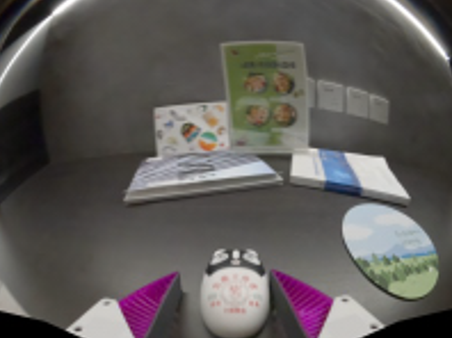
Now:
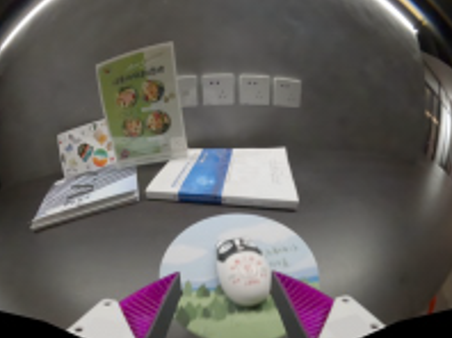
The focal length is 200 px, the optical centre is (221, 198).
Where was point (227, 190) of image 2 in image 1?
[364, 184]
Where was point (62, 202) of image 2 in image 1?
[173, 176]
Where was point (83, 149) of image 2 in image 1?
[188, 129]
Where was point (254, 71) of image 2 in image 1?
[358, 86]
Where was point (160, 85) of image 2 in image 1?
[291, 80]
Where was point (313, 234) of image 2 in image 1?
[423, 223]
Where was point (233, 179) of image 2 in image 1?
[362, 176]
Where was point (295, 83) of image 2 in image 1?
[385, 102]
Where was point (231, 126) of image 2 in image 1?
[338, 132]
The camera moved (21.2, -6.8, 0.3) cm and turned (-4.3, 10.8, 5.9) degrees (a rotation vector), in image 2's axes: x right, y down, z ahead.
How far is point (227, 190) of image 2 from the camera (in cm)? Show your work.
Same point in image 1: (364, 184)
Lens distortion: too large to triangulate
Depth ≈ 38.0 cm
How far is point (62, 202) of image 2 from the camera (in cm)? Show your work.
Same point in image 1: (173, 176)
Lens distortion: too large to triangulate
Depth ≈ 37.3 cm
